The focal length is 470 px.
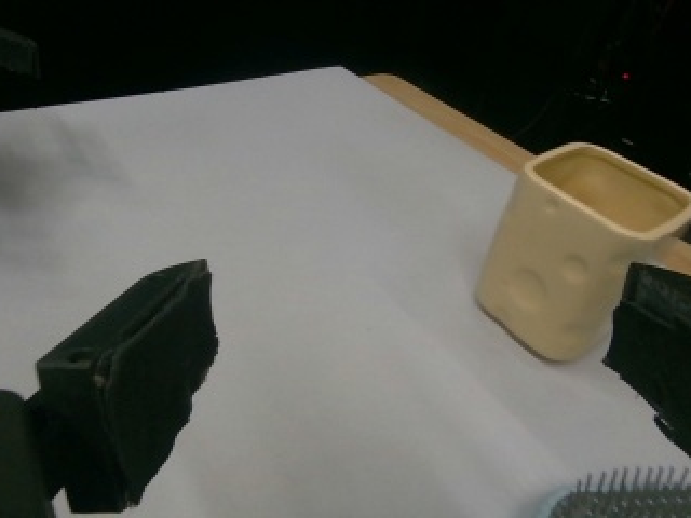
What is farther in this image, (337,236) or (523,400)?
(337,236)

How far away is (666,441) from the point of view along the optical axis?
26.3cm

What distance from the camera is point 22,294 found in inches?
11.82

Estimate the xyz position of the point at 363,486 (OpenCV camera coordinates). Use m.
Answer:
(0.009, 0.113, 0.231)

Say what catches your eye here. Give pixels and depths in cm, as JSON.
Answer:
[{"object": "bristles", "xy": [640, 493], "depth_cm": 21.9}]

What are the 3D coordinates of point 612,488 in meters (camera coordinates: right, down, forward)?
(0.140, 0.121, 0.240)

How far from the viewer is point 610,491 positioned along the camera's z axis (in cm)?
23.7

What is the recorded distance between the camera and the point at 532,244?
0.883 ft

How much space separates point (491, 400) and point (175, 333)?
0.24 metres

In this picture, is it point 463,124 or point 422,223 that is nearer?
point 422,223

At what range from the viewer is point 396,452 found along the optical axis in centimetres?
24.6

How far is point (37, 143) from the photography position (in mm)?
430

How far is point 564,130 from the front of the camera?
1729mm

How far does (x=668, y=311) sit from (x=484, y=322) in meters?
0.25

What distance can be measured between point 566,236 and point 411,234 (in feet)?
0.51

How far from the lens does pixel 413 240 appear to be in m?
0.38

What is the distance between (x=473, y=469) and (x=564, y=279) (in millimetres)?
115
